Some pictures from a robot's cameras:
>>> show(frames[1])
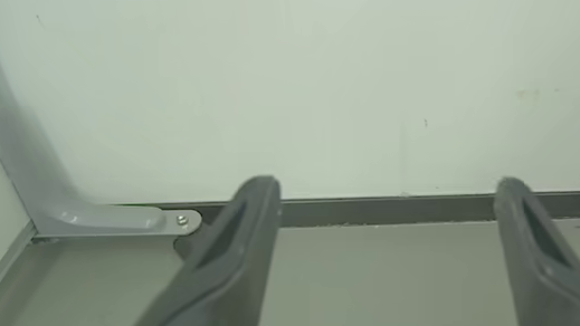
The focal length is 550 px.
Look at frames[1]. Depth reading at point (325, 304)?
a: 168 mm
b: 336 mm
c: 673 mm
c

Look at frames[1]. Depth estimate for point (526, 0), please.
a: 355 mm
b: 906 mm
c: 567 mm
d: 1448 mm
c

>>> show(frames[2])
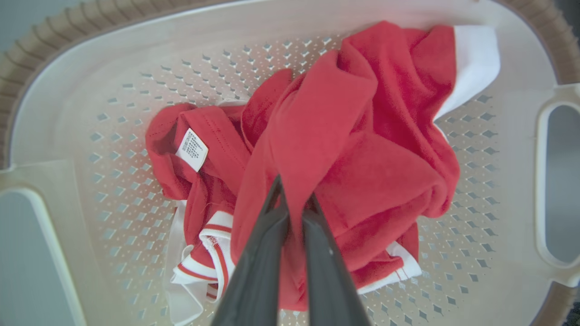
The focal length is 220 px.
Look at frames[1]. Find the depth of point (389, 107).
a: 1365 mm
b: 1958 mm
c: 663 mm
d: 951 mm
c

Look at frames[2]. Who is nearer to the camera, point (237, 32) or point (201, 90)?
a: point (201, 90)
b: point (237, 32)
b

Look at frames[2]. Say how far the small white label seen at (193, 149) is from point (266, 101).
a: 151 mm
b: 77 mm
b

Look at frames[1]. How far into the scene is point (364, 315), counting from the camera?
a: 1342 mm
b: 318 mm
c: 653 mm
c

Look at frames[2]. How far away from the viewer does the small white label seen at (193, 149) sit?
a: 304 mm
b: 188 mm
b

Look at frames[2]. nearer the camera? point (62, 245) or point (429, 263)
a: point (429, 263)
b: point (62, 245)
b

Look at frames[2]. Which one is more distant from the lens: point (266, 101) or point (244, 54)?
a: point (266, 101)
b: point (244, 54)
a

